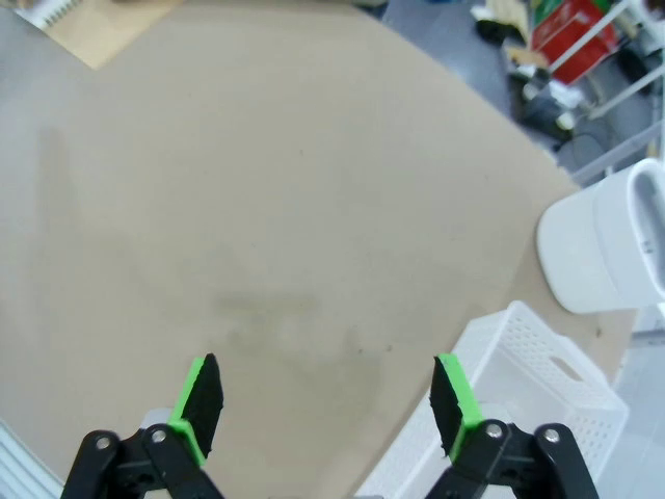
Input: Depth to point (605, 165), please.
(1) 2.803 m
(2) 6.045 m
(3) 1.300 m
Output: 3
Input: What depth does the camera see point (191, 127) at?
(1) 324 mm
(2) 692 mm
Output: 1
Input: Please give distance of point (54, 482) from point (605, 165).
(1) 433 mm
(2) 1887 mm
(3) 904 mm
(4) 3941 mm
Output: 2
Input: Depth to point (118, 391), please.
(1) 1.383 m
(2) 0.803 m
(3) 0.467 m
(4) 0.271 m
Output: 4
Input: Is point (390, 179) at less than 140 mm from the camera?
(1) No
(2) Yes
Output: 1
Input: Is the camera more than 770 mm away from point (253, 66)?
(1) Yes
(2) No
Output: 2
